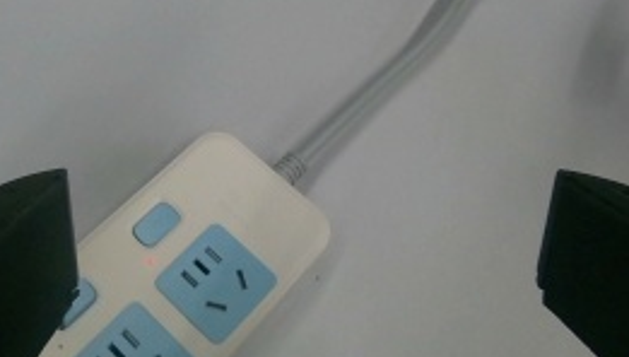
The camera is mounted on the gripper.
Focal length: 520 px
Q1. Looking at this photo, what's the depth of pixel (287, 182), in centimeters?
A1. 24.0

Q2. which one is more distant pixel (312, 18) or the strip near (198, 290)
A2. pixel (312, 18)

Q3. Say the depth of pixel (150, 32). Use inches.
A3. 10.7

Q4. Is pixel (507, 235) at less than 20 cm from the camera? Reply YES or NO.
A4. NO

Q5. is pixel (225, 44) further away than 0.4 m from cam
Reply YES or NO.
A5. NO

